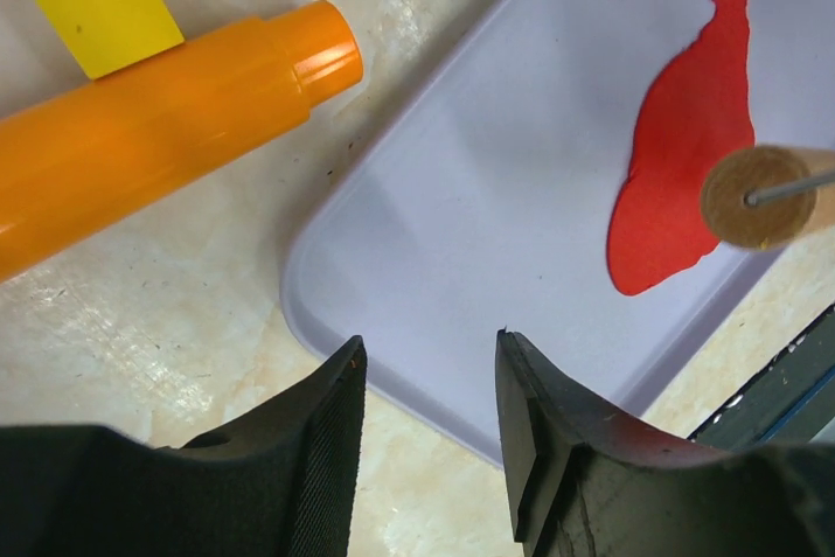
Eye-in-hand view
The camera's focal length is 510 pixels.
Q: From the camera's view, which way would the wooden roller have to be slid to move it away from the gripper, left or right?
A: right
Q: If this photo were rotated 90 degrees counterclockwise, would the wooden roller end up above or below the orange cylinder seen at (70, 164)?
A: above
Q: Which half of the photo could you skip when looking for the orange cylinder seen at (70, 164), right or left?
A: right
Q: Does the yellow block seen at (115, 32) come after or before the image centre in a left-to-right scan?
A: before
